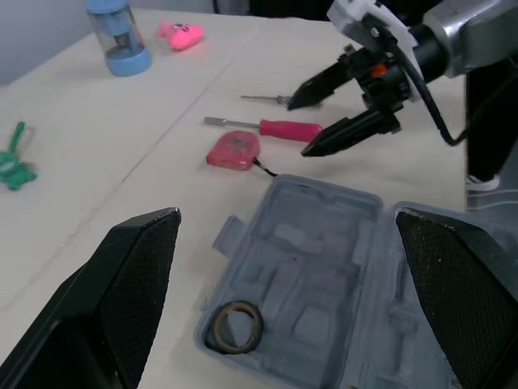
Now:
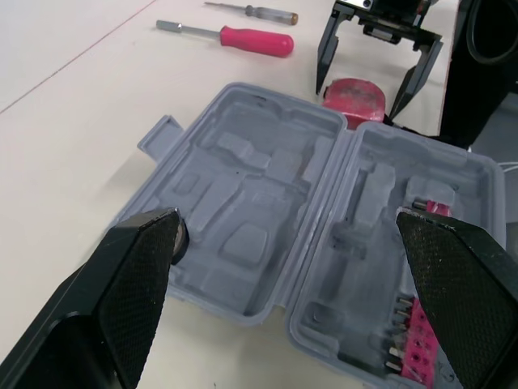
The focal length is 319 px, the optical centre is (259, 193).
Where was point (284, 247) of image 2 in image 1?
[346, 326]
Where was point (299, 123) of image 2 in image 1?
[340, 206]
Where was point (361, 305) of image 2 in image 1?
[421, 377]
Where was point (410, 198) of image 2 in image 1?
hidden
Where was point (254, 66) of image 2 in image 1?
[292, 153]
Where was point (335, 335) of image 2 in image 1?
out of view
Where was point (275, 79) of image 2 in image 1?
[312, 163]
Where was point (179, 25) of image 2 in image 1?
[223, 120]
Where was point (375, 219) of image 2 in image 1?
hidden
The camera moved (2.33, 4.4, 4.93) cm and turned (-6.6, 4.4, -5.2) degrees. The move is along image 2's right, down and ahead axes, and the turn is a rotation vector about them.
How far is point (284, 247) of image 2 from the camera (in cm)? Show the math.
In image 1: (346, 326)
Lens distortion: small
Without the rotation = (346, 326) rotated by (6.6, -4.4, 5.2) degrees = (307, 289)
Parallax in y = 289 - 247 = 42 px
Pixels from centre = 289 - 193 = 96 px
Depth = (focal length · move down - pixels from centre · move ahead) / parallax = (319 · 4.4 - 96 · 4.93) / 42 = (1403.6 - 473.28) / 42 = 930.32 / 42 = 22.2 cm
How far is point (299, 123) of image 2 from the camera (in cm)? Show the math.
In image 1: (340, 206)
Lens distortion: small
Without the rotation = (340, 206) rotated by (6.6, -4.4, 5.2) degrees = (315, 175)
Parallax in y = 175 - 123 = 52 px
Pixels from centre = 175 - 193 = -18 px
Depth = (focal length · move down - pixels from centre · move ahead) / parallax = (319 · 4.4 - (-18) · 4.93) / 52 = (1403.6 - (-88.74)) / 52 = 1492.34 / 52 = 28.7 cm
